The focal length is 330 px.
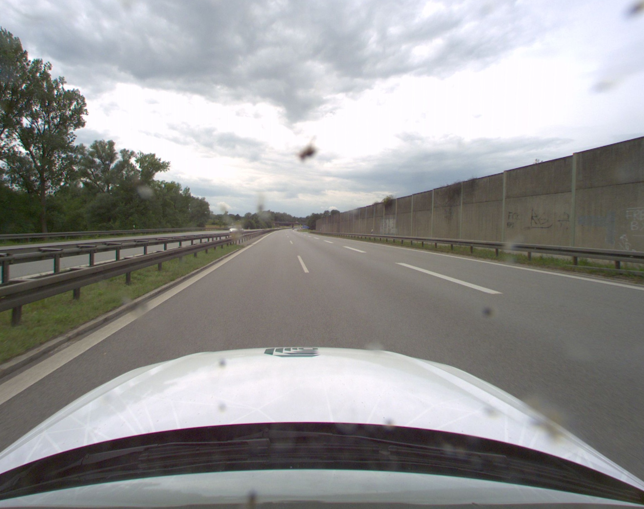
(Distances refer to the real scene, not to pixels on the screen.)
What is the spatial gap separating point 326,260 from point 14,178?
60.4 metres

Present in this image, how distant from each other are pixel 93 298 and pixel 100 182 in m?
83.3

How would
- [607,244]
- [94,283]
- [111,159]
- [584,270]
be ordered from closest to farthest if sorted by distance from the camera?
[94,283] < [584,270] < [607,244] < [111,159]

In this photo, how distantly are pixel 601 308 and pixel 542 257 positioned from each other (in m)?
9.71

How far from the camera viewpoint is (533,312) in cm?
624

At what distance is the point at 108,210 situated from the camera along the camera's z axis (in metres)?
70.1

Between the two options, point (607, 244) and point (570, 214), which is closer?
point (607, 244)

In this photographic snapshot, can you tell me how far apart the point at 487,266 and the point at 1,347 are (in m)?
13.6

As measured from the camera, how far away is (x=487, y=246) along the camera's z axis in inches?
631

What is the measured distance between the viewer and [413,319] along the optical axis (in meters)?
5.64

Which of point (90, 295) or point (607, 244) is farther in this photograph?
point (607, 244)

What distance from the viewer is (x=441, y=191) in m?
24.1

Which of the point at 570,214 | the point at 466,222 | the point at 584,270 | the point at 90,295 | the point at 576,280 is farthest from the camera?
the point at 466,222

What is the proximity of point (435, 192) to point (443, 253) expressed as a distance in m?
7.58

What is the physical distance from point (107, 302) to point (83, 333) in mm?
1480

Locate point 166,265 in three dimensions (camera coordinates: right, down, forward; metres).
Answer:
(-5.21, 0.36, 10.51)

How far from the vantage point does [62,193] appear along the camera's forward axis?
173 feet

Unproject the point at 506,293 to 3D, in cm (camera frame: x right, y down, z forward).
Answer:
(402, 81, 788)

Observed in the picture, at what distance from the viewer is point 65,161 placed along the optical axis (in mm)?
47653

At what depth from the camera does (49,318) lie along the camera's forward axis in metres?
4.61

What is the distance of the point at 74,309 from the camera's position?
16.8ft

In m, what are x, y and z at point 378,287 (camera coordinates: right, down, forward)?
(1.36, 0.78, 8.55)

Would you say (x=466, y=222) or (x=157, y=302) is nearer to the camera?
(x=157, y=302)
